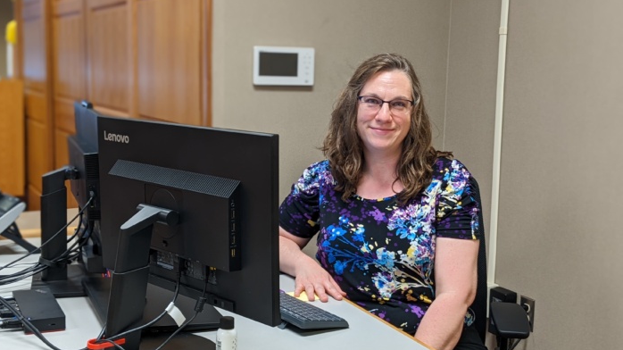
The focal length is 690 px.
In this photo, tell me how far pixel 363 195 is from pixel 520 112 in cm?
78

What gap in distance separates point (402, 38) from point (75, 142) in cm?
139

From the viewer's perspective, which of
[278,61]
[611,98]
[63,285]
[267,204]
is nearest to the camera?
[267,204]

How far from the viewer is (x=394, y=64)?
2060 mm

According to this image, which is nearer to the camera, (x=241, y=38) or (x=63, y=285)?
(x=63, y=285)

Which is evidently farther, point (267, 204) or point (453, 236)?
point (453, 236)

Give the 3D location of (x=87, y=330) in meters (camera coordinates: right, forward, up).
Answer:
(-0.50, 1.53, -0.34)

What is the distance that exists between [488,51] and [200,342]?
66.7 inches

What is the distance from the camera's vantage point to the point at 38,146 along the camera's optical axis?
517 centimetres

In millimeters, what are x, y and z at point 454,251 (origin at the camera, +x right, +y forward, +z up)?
(391, 1905, -209)

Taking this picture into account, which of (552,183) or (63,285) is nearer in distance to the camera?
(63,285)

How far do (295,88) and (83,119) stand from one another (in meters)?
0.94

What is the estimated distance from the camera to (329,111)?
8.86 ft

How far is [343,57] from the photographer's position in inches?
105

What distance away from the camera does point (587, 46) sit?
7.28ft

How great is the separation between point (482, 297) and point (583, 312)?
49 cm

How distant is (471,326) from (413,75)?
0.75 meters

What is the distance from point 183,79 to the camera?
2.81 metres

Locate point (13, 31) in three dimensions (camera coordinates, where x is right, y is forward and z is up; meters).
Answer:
(-2.60, 6.03, 1.25)

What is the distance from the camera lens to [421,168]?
1.98 meters

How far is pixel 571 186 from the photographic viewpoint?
2300 millimetres

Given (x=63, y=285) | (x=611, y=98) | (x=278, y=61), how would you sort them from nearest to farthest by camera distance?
(x=63, y=285) → (x=611, y=98) → (x=278, y=61)

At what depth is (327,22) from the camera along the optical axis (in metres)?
2.62
